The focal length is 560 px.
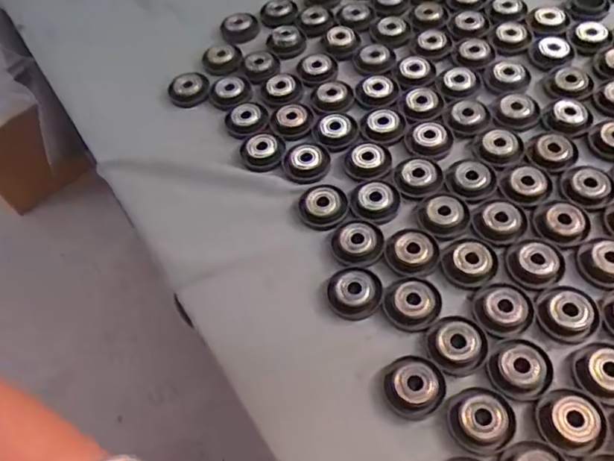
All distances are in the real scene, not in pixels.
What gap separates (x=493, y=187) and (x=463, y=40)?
5.70 inches

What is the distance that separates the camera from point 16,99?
1302 mm

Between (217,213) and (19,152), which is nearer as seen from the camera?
(217,213)

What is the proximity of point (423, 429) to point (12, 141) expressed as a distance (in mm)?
1022

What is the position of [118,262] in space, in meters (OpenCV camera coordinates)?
(-0.408, 0.069, 1.224)

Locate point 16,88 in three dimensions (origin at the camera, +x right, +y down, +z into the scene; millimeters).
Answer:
(-657, -322, 1278)

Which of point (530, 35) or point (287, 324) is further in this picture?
point (530, 35)

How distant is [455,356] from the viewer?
0.992 ft

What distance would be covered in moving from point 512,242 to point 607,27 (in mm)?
211

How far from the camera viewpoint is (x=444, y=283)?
333 millimetres

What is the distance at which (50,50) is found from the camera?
55.3cm

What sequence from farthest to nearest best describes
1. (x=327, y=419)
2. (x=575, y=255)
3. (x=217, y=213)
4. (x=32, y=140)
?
1. (x=32, y=140)
2. (x=217, y=213)
3. (x=575, y=255)
4. (x=327, y=419)

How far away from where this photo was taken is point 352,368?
0.309m

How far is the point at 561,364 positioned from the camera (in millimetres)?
303

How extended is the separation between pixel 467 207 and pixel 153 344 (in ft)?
3.136

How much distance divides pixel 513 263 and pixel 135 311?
976 mm

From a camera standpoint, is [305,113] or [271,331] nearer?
[271,331]

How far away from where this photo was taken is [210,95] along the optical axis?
1.432ft

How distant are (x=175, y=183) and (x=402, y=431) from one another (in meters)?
0.223

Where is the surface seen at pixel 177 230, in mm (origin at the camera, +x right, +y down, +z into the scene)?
(-87, 0, 378)

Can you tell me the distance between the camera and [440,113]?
0.400 m

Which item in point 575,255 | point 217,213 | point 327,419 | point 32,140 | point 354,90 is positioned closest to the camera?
point 327,419

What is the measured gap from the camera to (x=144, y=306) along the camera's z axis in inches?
45.75
